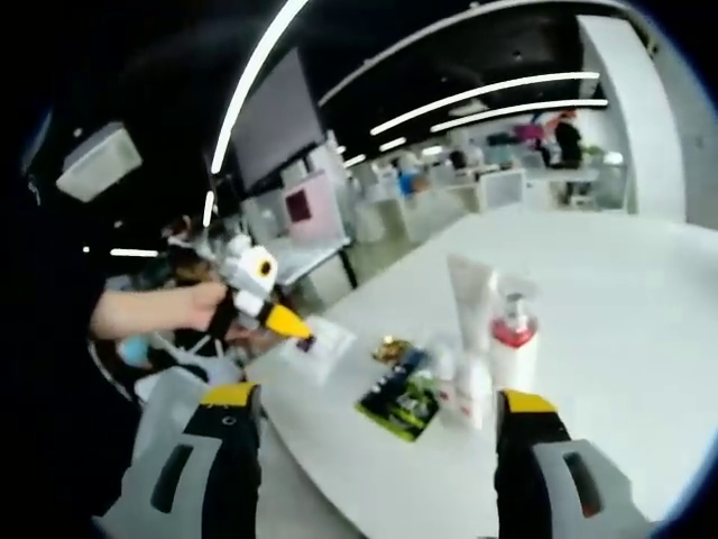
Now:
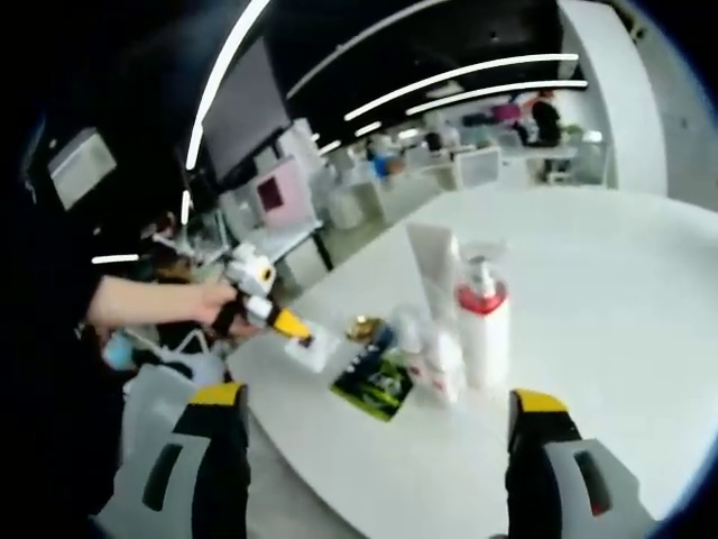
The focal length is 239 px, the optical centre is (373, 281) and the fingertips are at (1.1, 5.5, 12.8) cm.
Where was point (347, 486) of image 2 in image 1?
[366, 501]
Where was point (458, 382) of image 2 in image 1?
[485, 409]
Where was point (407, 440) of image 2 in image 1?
[431, 462]
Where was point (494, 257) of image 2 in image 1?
[529, 294]
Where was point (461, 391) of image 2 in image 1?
[487, 417]
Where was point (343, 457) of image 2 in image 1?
[365, 474]
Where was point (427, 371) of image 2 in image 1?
[456, 397]
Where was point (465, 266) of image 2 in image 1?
[502, 302]
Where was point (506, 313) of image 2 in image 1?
[535, 345]
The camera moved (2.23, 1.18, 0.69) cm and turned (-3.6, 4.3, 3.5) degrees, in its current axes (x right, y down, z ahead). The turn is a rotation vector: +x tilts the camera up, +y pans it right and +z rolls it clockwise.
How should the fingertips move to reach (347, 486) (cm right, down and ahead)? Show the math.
Match in image 1: (366, 501)
Lens distortion: too large to triangulate
Depth by eye ≈ 18.3 cm
Right of the camera ≈ -2.8 cm
Down from the camera ≈ 21.8 cm
From the fingertips = (right, down, depth) - fingertips = (-2.8, 21.8, 18.3) - (1.1, 5.5, 12.8) = (-3.9, 16.3, 5.5) cm
Between the fingers? no
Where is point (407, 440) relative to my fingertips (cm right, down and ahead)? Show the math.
Match in image 1: (431, 462)
Lens distortion: too large to triangulate
Depth by eye ≈ 21.6 cm
Right of the camera ≈ 3.7 cm
Down from the camera ≈ 17.3 cm
From the fingertips = (right, down, depth) - fingertips = (3.7, 17.3, 21.6) - (1.1, 5.5, 12.8) = (2.6, 11.8, 8.8) cm
Between the fingers? no
